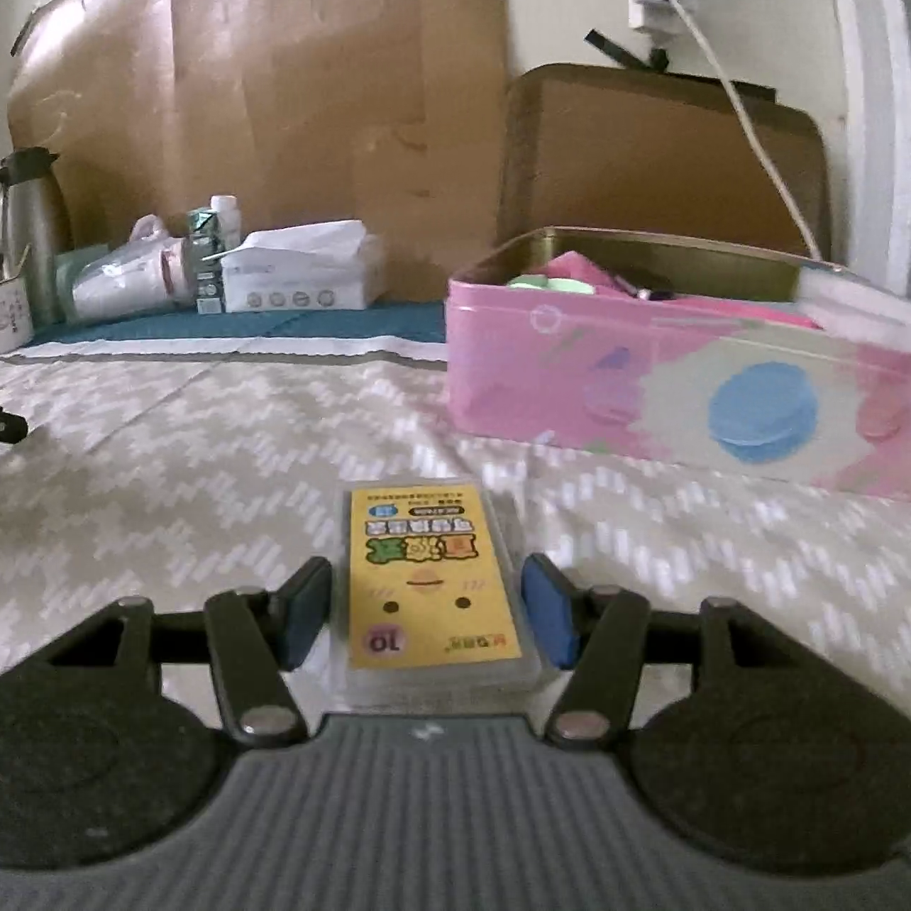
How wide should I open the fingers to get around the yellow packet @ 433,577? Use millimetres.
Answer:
39 millimetres
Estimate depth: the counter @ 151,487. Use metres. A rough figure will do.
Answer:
0.20 metres
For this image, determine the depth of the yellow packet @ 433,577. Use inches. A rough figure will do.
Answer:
5 inches
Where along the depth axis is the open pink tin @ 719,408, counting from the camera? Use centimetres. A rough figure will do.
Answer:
18 centimetres
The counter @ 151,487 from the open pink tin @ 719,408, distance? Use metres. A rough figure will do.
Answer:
0.24 metres
